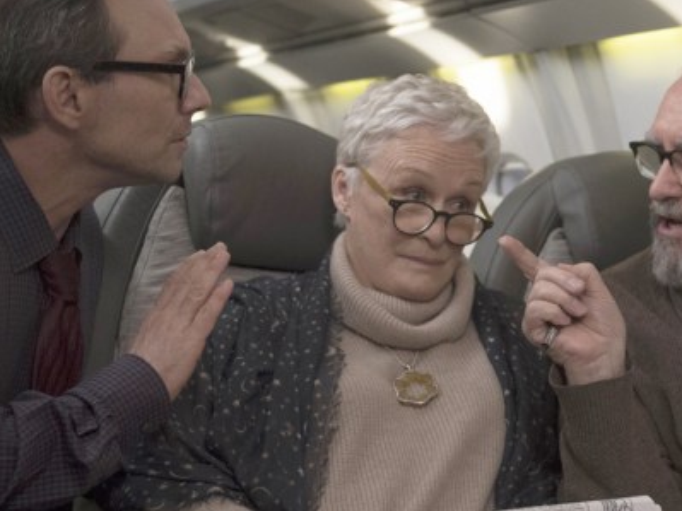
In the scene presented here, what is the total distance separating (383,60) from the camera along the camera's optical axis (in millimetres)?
5065

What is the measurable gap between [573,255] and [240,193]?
0.80 m

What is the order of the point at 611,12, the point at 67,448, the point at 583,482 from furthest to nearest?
the point at 611,12 → the point at 583,482 → the point at 67,448

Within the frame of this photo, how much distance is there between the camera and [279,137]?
2.76m

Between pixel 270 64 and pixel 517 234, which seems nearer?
pixel 517 234

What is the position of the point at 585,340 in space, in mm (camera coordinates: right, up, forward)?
(429, -151, 2304)

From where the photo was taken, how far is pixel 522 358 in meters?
2.57

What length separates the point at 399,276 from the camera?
8.13ft

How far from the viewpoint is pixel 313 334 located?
2.43 m

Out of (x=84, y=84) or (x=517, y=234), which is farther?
(x=517, y=234)

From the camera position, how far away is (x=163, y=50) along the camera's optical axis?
2267 mm

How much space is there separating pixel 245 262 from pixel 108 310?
32 cm

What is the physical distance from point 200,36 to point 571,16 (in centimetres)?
188

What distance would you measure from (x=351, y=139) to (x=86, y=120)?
575 millimetres

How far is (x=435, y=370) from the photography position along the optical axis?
8.14 ft

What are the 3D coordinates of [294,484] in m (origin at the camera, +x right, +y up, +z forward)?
(-0.08, -0.39, 2.29)

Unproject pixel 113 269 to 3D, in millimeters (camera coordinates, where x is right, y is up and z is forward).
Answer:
(-430, -25, 2549)

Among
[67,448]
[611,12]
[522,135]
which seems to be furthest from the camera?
[522,135]

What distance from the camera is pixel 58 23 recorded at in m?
2.16

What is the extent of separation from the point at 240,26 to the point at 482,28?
3.65ft

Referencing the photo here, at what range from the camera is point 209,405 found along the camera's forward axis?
7.65ft

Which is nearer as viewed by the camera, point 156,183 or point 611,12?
point 156,183

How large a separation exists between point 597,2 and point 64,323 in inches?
85.3
